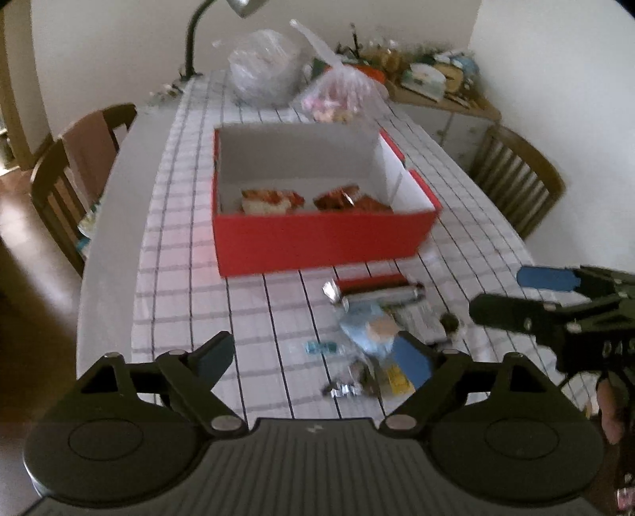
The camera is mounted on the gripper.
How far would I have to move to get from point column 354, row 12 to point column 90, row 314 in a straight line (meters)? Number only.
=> 1.213
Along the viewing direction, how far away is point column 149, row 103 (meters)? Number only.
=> 0.673
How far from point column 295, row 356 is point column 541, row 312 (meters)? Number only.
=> 0.256
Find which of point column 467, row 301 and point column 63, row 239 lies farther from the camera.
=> point column 63, row 239
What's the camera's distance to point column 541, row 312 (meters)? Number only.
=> 0.103
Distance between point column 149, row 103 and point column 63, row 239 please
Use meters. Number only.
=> 0.451
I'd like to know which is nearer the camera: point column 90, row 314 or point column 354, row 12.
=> point column 90, row 314
